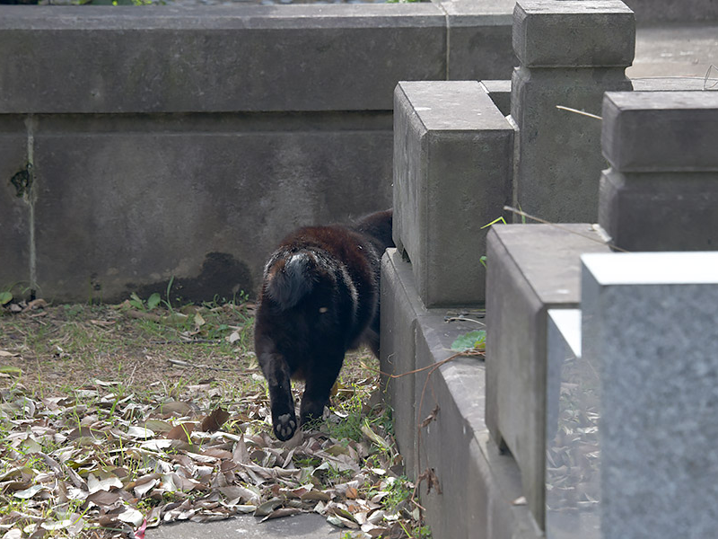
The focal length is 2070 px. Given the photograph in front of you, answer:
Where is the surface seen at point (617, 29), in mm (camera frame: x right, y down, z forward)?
(944, -875, 7539)

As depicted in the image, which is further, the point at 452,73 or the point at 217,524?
the point at 452,73

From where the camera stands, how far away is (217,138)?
12817mm

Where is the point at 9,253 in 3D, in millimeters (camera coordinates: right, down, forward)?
(-2186, -98, 12913)

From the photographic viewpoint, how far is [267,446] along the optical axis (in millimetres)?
9209

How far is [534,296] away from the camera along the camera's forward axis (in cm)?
432

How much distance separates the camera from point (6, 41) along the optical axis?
1226 cm

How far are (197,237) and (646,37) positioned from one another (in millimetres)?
5581

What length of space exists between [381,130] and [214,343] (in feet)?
6.13

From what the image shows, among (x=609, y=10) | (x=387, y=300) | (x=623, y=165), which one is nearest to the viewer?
(x=623, y=165)

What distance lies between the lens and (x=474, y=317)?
298 inches

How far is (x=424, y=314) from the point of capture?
7771mm

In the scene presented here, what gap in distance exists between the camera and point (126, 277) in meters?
13.1

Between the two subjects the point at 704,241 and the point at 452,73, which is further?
the point at 452,73

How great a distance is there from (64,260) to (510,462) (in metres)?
8.14

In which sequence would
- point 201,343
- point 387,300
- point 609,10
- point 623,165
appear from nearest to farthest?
point 623,165, point 609,10, point 387,300, point 201,343

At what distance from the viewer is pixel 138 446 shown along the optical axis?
915 centimetres

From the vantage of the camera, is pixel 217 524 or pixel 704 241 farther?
pixel 217 524

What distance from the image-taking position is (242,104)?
12669mm

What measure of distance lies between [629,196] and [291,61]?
26.5 feet

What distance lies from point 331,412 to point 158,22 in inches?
132

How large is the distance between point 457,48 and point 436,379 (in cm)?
612

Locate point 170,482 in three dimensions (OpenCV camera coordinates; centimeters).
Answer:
(-77, 87, 840)
